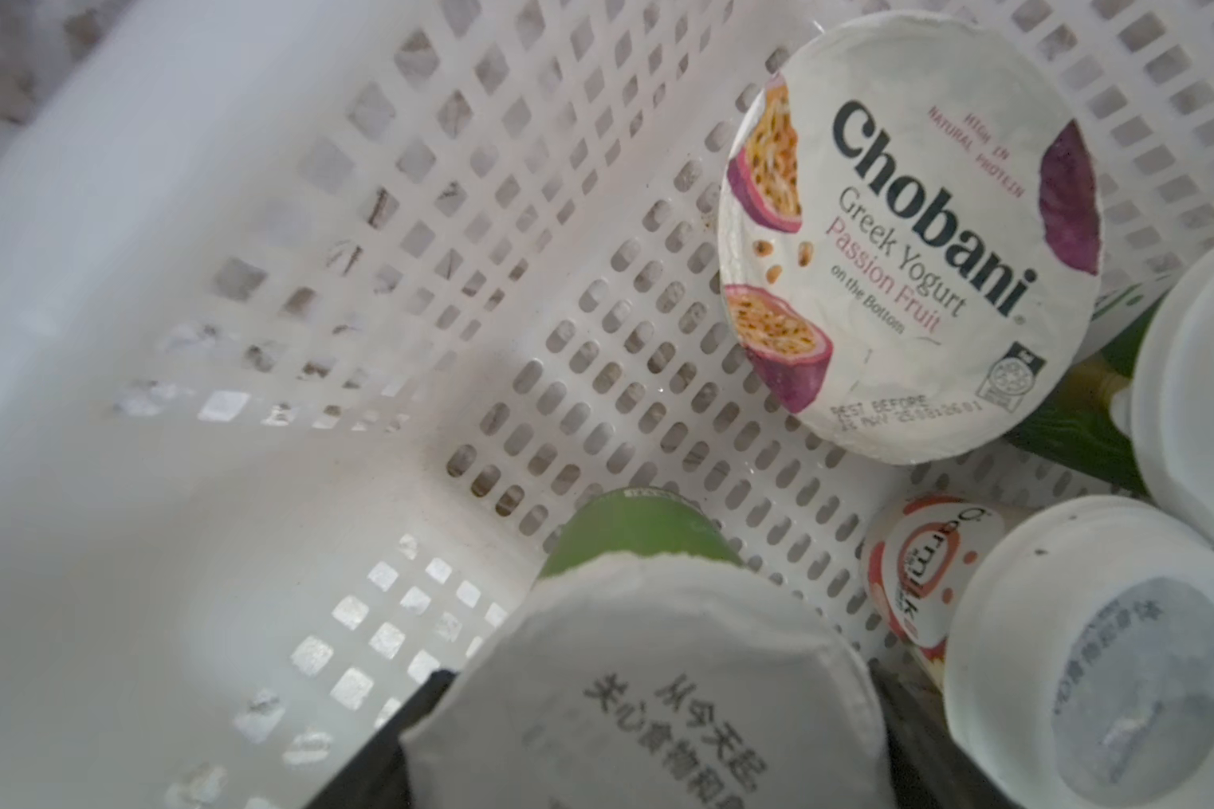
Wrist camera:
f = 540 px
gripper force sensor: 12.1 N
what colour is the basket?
The basket is white.

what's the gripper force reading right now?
12.1 N

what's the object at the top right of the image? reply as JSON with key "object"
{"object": "Chobani passion fruit Greek yogurt cup"}

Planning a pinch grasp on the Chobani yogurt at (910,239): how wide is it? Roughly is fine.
Roughly 4 inches.

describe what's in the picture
A white perforated plastic basket seen from above, with several food cups and containers in it, including a Chobani Greek yogurt, and a white foil lid with Chinese text close to the camera.

